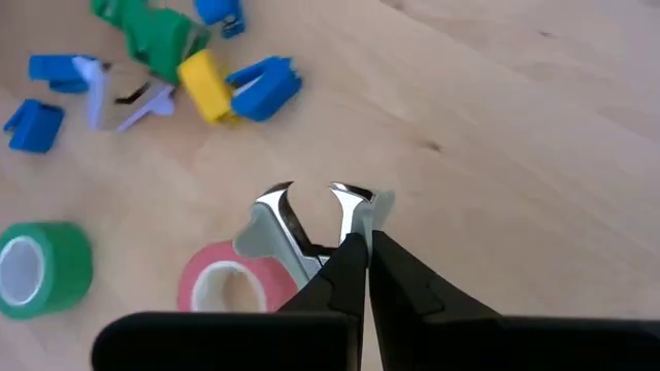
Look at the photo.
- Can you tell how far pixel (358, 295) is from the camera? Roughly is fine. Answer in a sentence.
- The depth of pixel (358, 295) is 7 centimeters.
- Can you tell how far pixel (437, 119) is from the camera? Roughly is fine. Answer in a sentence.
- The depth of pixel (437, 119) is 16 centimeters.
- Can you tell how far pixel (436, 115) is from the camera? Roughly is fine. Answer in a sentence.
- The depth of pixel (436, 115) is 16 centimeters.
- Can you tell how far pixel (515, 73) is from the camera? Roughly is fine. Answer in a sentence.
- The depth of pixel (515, 73) is 15 centimeters.
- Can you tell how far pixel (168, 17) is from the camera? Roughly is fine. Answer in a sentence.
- The depth of pixel (168, 17) is 19 centimeters.
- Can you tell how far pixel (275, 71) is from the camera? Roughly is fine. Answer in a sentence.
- The depth of pixel (275, 71) is 17 centimeters.
